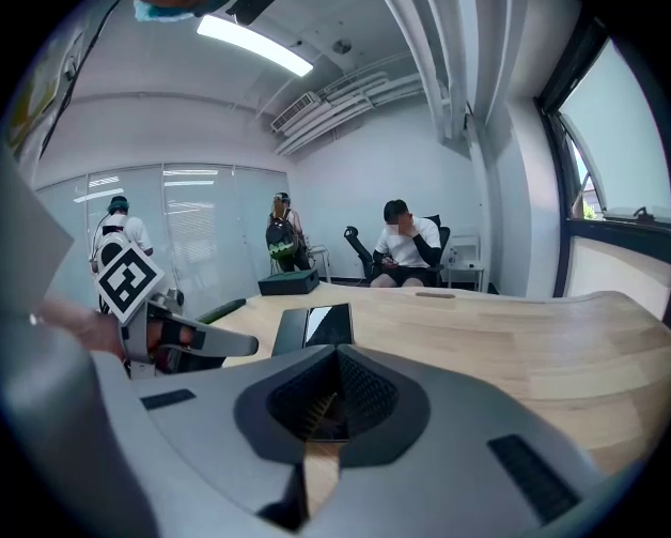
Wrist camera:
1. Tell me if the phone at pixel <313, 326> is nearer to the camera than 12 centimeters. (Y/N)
N
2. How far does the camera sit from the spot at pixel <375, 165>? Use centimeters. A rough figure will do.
217 centimeters
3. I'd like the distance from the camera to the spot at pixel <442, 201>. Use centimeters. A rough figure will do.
179 centimeters
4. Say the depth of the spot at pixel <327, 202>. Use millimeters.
2853 millimeters
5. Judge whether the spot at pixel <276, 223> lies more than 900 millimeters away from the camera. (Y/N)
Y
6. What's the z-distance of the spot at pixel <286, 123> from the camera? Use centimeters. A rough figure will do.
201 centimeters
